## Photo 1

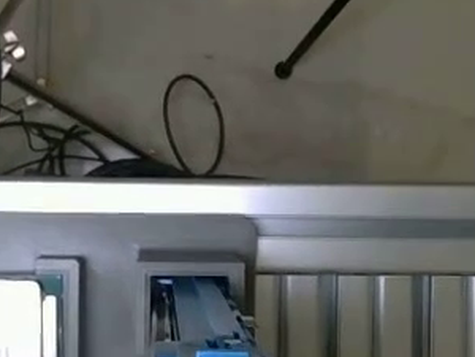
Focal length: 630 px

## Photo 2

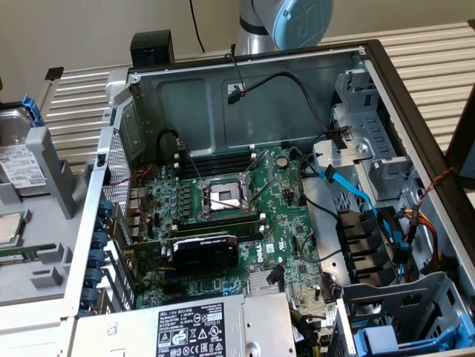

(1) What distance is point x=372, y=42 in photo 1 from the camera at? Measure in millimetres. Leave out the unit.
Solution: 1120
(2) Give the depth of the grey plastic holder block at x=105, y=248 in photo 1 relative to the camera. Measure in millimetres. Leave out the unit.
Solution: 250
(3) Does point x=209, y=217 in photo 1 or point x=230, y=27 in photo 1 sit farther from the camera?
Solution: point x=230, y=27 in photo 1
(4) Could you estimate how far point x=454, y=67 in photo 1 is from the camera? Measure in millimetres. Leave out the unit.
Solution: 1133
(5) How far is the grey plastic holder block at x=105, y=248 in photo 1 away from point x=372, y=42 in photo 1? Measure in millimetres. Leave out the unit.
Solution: 954
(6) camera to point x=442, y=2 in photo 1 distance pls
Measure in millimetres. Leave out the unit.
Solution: 1137
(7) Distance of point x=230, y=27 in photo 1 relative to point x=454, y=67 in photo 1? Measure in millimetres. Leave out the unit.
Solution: 399
